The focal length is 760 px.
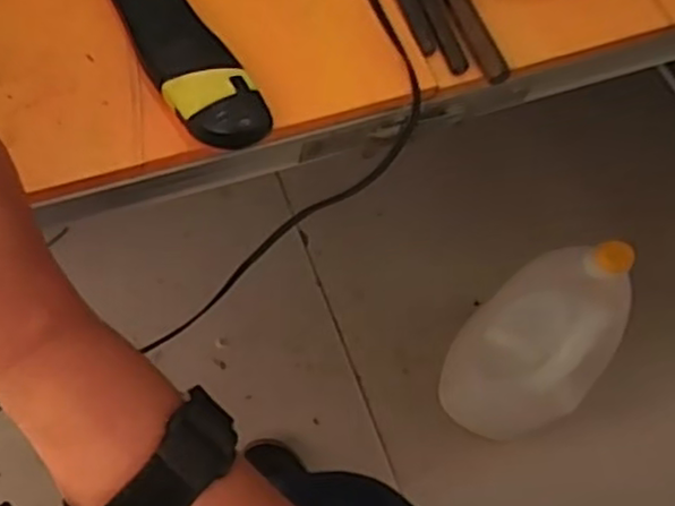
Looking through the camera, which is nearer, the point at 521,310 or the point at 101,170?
the point at 101,170

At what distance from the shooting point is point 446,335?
0.910 meters

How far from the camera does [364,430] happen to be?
2.773ft

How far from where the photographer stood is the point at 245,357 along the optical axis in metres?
0.851

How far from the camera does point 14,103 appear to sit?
35.2 cm

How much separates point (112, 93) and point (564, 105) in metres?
0.705

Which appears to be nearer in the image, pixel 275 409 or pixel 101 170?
pixel 101 170

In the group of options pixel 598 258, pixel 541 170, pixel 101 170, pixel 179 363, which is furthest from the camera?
pixel 541 170

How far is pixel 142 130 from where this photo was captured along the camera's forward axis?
0.361m

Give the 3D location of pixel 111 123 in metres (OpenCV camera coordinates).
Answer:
(-0.111, -0.064, 0.360)

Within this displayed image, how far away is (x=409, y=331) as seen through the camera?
36.61 inches

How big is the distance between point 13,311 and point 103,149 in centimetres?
13.6

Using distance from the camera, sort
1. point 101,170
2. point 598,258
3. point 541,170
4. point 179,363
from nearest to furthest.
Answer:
1. point 101,170
2. point 598,258
3. point 179,363
4. point 541,170

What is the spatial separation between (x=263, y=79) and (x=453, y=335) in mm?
571

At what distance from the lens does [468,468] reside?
864 mm

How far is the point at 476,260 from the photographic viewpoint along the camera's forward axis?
3.166 feet

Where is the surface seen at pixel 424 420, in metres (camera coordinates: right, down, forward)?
(0.090, 0.190, 0.892)

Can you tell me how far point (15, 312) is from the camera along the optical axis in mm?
236

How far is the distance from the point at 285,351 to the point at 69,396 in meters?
0.619

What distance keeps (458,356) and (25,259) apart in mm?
657

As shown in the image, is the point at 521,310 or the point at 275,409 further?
the point at 275,409

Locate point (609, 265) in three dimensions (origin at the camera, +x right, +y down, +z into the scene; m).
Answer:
(0.220, 0.013, 0.720)

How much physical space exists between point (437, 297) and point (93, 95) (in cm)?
65.2
